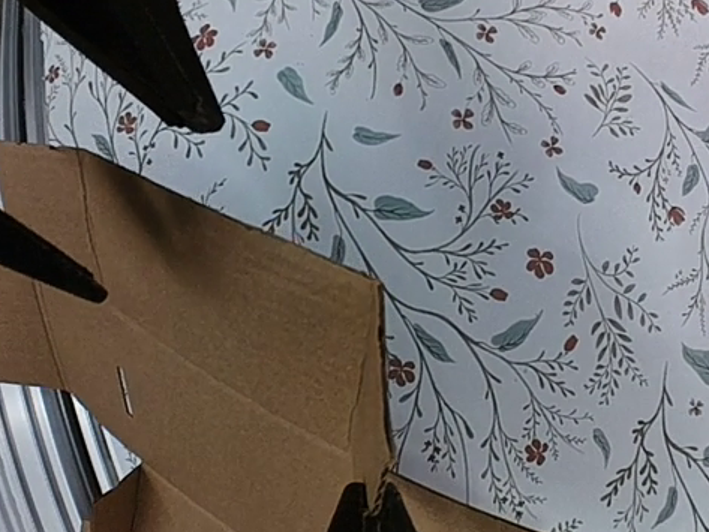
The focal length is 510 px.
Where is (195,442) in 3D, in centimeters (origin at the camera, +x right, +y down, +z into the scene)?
(-5.8, 6.5, 17.4)

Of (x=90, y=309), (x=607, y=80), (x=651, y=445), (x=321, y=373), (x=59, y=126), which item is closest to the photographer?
(x=321, y=373)

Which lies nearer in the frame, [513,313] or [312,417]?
[312,417]

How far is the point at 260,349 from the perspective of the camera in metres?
0.13

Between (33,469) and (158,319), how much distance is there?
0.24 metres

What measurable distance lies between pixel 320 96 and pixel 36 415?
282 millimetres

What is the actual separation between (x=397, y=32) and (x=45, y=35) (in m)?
0.28

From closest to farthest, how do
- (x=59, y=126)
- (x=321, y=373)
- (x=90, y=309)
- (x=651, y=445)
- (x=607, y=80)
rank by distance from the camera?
(x=321, y=373) → (x=90, y=309) → (x=651, y=445) → (x=607, y=80) → (x=59, y=126)

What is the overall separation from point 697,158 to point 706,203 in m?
0.03

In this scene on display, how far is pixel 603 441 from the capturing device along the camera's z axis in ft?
0.83

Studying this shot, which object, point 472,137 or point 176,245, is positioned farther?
point 472,137

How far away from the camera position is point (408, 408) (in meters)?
0.27

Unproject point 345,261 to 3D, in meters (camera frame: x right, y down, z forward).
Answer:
(-0.005, -0.002, 0.281)

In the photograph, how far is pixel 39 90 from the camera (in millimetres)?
322

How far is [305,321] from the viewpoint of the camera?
4.68 inches

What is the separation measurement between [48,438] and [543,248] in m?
0.33

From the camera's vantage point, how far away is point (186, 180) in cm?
29.8

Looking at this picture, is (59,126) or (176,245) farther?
(59,126)

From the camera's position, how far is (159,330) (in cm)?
15.3

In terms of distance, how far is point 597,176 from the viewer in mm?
271

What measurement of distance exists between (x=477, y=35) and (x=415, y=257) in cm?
14.5

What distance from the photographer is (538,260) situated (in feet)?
0.88

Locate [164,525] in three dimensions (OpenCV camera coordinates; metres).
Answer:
(-0.093, 0.128, 0.218)
